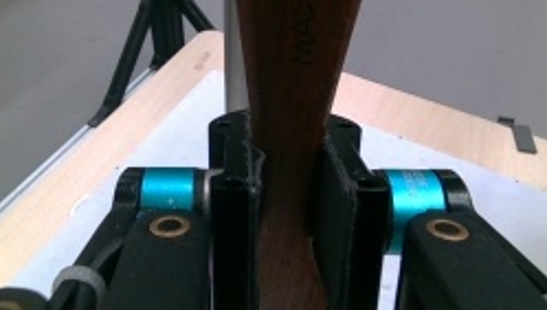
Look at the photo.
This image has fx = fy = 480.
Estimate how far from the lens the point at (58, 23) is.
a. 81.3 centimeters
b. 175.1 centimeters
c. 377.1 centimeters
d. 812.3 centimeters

b

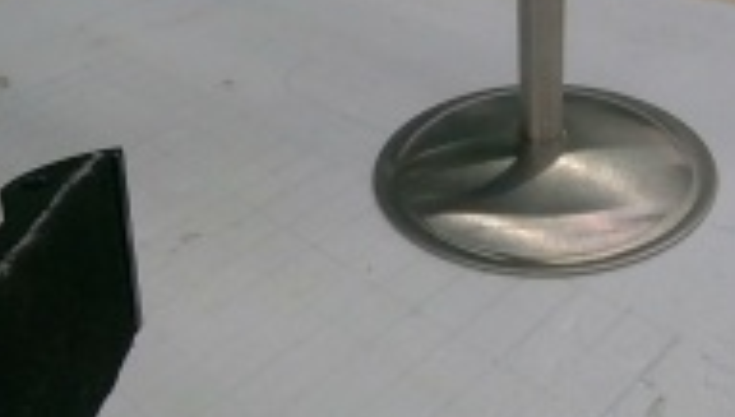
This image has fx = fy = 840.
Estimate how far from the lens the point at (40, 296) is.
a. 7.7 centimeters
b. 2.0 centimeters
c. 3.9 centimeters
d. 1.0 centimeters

a

